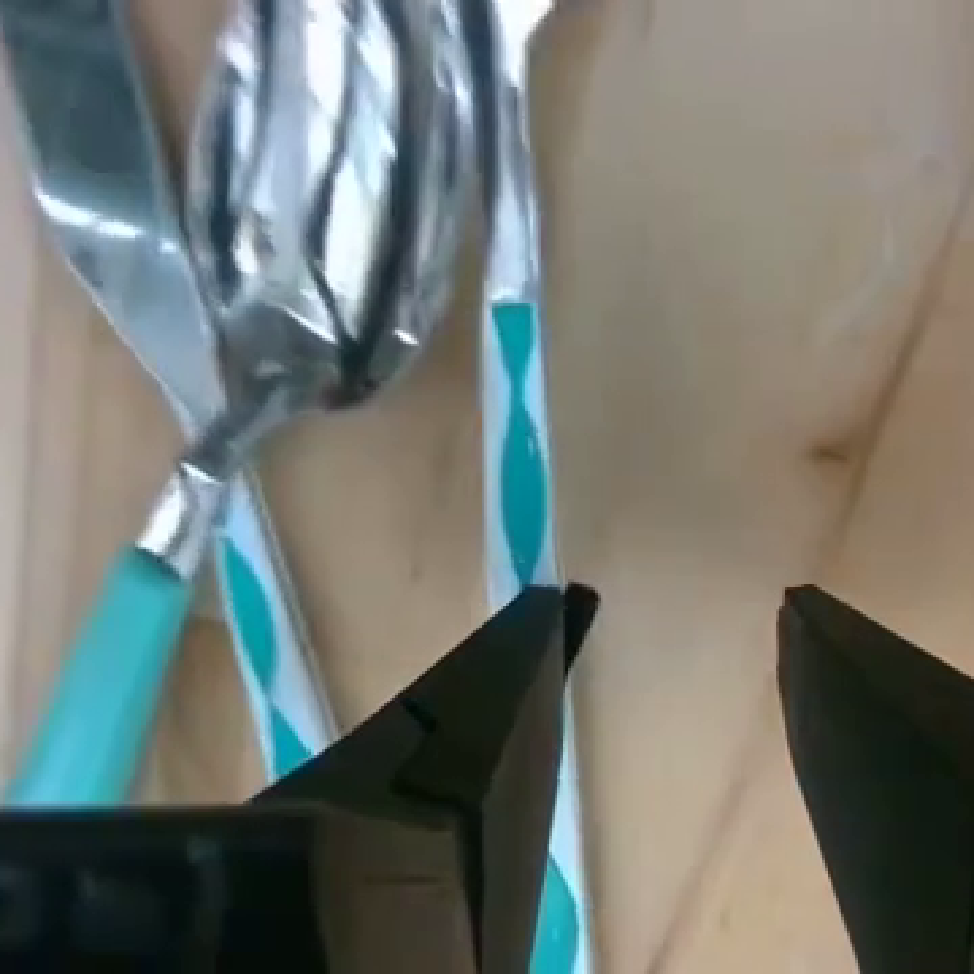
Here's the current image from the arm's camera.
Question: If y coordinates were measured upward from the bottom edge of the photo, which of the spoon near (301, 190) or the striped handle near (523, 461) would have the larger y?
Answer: the spoon

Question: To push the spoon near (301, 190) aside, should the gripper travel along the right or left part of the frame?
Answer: left

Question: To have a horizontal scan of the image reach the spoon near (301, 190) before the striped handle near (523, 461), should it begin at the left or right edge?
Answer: left

